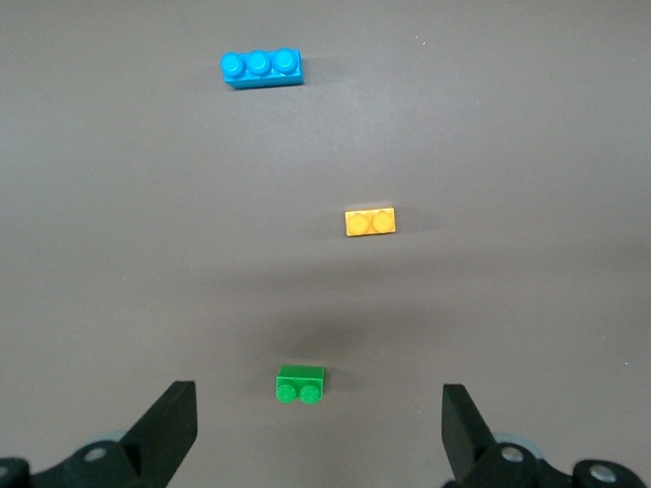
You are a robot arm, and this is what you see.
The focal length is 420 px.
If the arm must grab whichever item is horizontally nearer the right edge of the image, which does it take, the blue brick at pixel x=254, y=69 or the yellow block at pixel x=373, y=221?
The yellow block

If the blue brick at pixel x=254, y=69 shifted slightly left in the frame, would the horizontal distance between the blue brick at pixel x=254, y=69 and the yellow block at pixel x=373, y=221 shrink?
No

